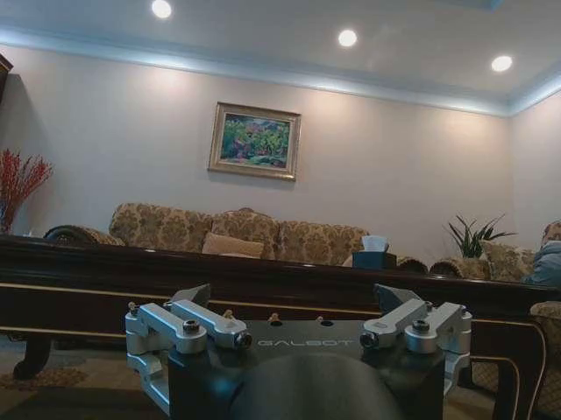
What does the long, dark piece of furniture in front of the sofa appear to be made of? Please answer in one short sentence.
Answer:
It appears to be made of dark, polished wood.
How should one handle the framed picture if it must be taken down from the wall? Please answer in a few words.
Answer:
Hold the frame firmly with both hands.
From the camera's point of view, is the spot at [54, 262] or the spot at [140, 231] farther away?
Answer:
spot at [140, 231]
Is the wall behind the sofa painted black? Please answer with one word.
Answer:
No
